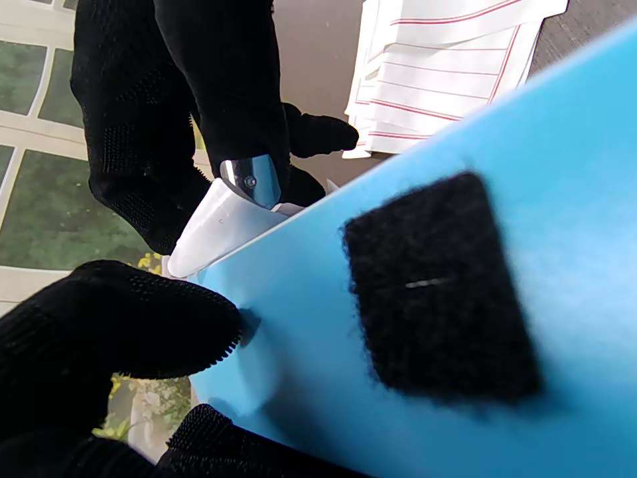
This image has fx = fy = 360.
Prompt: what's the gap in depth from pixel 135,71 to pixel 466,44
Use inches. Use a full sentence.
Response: In this image, pixel 466,44 is behind pixel 135,71 by roughly 6.8in.

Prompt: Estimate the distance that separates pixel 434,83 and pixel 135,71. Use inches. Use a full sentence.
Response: The distance separating pixel 434,83 and pixel 135,71 is roughly 10.3in.

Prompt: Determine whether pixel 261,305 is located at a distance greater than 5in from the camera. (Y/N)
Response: N.

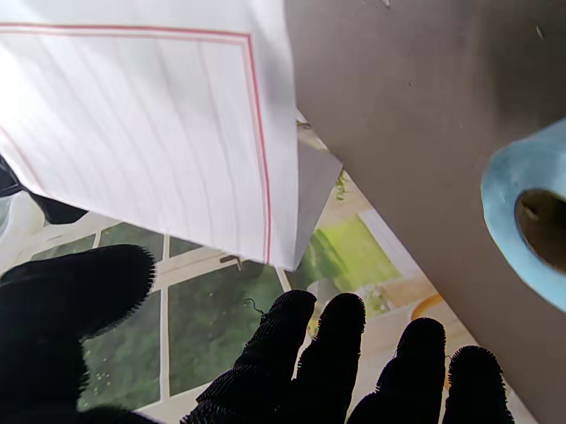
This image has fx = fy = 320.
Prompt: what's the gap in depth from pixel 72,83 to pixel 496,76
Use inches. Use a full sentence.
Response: In this image, pixel 496,76 is behind pixel 72,83 by roughly 2.2in.

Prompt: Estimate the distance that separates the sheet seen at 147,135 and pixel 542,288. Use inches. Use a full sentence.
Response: The distance separating the sheet seen at 147,135 and pixel 542,288 is roughly 8.2in.

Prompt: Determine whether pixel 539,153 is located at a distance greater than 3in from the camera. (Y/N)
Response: Y.

